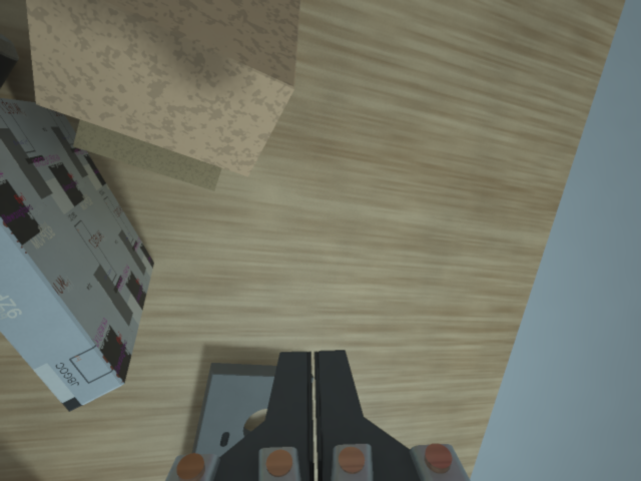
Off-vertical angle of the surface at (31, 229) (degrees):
0
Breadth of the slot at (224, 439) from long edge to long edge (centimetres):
0.5
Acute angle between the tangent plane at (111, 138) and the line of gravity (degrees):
90
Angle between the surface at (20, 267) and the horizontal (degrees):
0
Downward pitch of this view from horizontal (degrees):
66
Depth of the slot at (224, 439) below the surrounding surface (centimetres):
0.5
